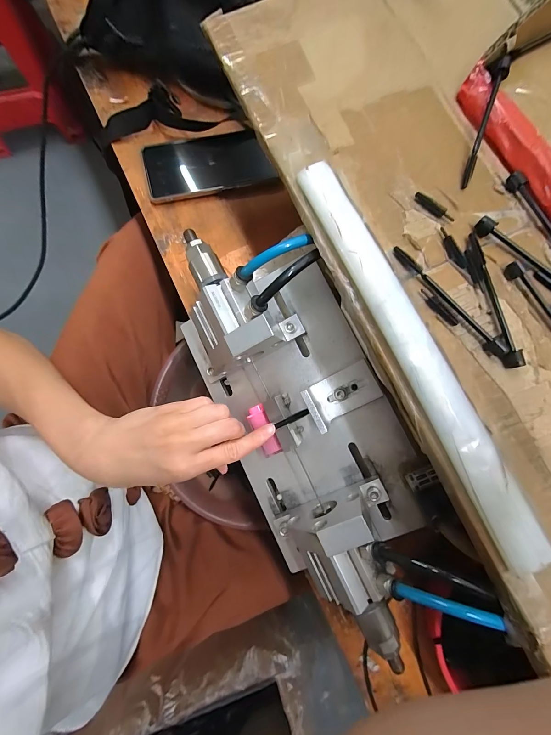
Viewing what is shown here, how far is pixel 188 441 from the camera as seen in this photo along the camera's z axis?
234mm

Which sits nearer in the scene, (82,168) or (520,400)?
(520,400)

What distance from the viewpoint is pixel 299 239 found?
0.753ft

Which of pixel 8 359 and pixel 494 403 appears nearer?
pixel 494 403

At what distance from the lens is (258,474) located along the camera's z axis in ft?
1.001

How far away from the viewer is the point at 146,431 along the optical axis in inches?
9.49

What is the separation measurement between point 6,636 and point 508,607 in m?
0.300

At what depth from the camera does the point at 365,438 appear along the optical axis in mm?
285

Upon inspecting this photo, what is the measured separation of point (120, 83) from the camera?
40.2 cm

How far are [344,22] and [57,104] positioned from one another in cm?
140.1

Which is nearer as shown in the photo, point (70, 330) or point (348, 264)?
point (348, 264)

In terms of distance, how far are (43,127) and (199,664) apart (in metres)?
1.748

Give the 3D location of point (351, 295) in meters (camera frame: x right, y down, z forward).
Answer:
(0.054, -0.051, 0.215)

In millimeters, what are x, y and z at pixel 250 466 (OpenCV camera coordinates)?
(-25, 101, 307)

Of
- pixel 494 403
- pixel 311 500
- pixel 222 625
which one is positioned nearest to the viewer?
pixel 494 403

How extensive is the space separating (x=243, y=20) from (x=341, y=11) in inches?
3.36

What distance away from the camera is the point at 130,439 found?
0.779 feet

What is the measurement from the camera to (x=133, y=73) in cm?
39.9

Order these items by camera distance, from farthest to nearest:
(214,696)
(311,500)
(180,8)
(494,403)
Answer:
(214,696) → (180,8) → (311,500) → (494,403)

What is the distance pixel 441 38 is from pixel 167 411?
15.51 inches

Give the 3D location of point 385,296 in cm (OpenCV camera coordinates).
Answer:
(7.2, -4.7, 19.9)

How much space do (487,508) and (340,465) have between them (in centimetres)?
12.7

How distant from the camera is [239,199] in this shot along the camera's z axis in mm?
379
